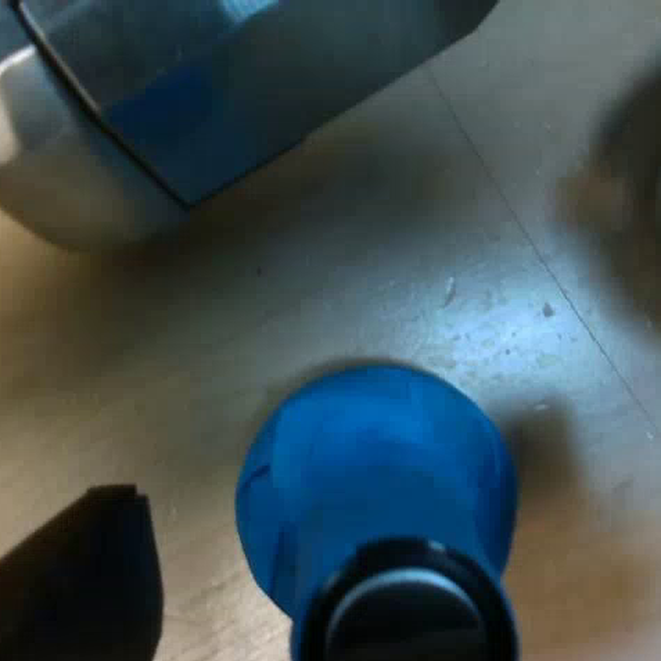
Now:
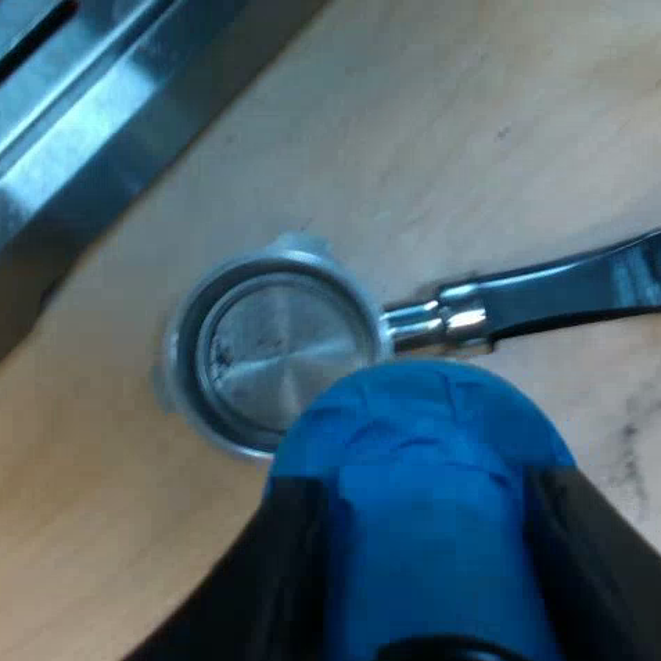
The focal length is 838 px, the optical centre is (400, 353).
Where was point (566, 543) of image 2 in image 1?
on the gripper
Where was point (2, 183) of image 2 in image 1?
out of view
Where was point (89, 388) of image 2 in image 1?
[485, 164]
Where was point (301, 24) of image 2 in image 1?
out of view
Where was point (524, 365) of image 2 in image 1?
out of view
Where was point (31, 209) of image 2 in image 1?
out of view
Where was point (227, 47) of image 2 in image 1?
out of view
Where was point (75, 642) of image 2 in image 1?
hidden
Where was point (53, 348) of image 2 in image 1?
[452, 83]
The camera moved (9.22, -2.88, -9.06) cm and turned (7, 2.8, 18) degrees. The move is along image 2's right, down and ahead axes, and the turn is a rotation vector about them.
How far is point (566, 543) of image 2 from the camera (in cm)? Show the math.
Match in image 1: it moves with the camera, so can't triangulate
Depth: about 9.5 cm
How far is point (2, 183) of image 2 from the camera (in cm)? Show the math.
Match in image 1: out of view, so can't triangulate
Depth: about 20.1 cm
